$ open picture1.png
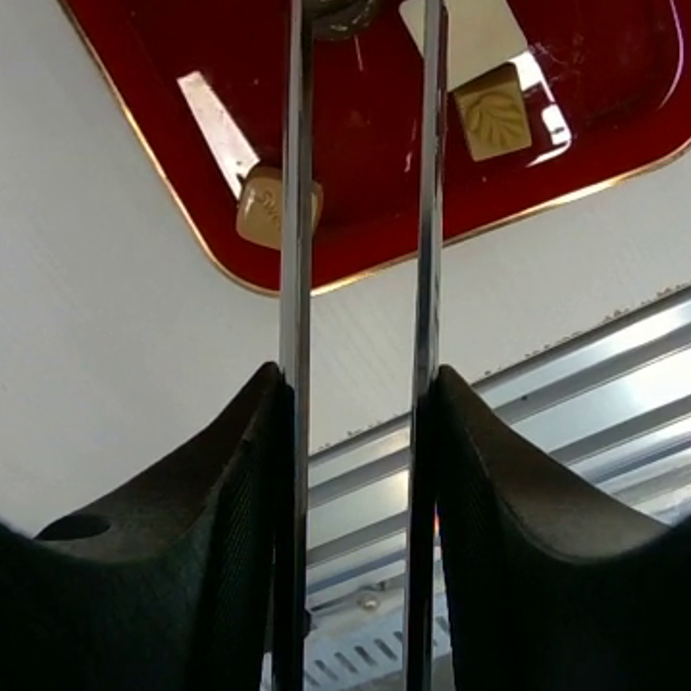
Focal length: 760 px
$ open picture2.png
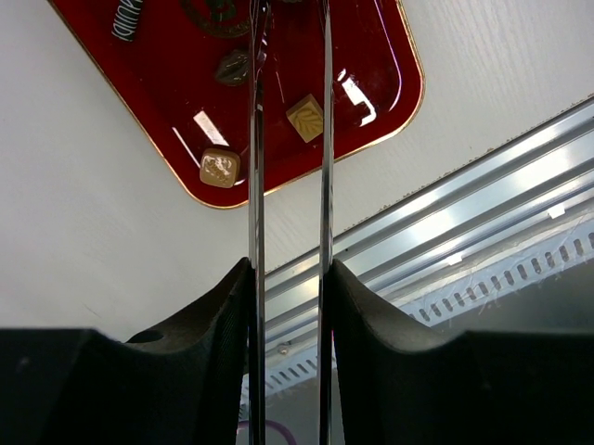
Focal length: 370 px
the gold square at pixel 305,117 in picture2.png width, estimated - 0.020 m
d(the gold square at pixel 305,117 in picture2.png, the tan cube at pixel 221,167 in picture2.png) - 0.067 m
